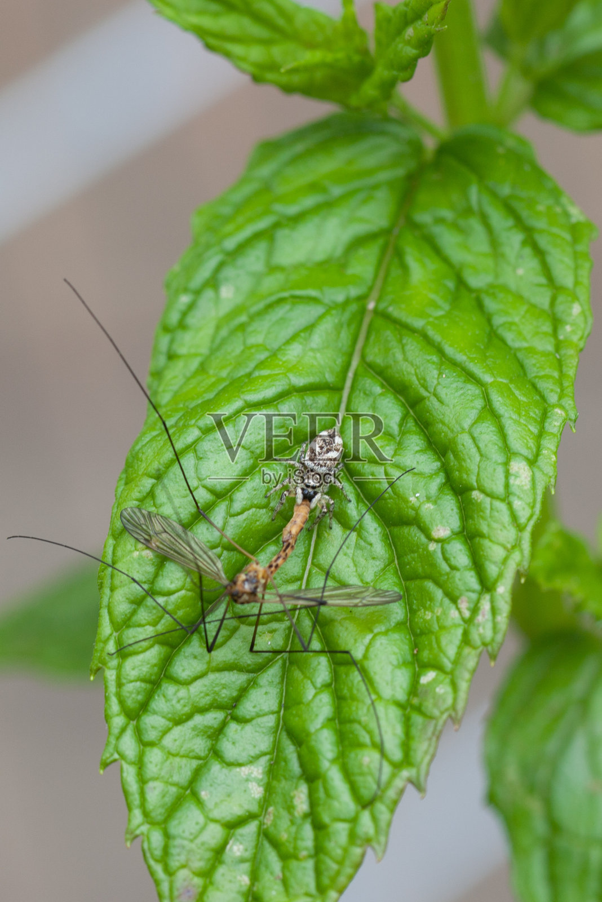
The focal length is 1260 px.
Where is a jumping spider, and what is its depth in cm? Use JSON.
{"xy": [314, 476], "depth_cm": 11.4}
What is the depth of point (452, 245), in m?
0.112
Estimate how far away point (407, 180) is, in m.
0.118
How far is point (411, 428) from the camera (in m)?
0.105
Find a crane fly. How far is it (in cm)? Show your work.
Position in the image: (253, 571)
Endpoints: (66, 282), (383, 737)
Size in the image = √((383 − 66)² + (737 − 282)²) = 555 px
Physical size ≈ 4.5 cm
Distance = focal length × physical size / size in the image = 1260 × 4.5 / 555 = 10.2 cm
